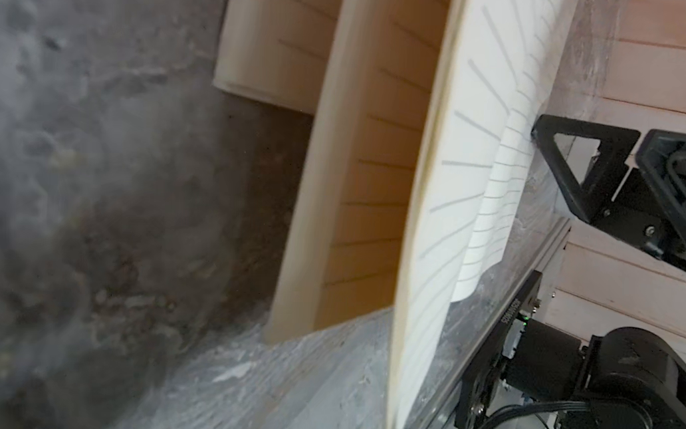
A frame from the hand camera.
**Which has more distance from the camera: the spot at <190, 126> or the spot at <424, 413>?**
spot at <424, 413>

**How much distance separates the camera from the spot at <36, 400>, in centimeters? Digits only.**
7.9

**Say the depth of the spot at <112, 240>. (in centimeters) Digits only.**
8.0

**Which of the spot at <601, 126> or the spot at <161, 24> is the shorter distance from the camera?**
spot at <161, 24>

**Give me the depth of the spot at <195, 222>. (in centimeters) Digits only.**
9.2

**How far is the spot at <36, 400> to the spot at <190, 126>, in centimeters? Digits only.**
4.9

